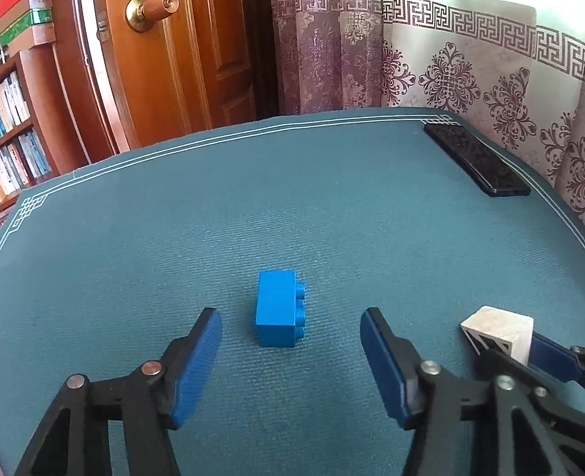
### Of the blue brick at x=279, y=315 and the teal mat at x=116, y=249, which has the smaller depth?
The blue brick.

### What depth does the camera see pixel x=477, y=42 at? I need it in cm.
27.8cm.

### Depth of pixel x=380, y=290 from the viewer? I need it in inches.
6.6in.

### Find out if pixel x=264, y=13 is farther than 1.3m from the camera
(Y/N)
N.

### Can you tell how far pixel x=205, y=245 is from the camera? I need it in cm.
20.4cm.

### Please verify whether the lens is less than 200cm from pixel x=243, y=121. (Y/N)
Y.

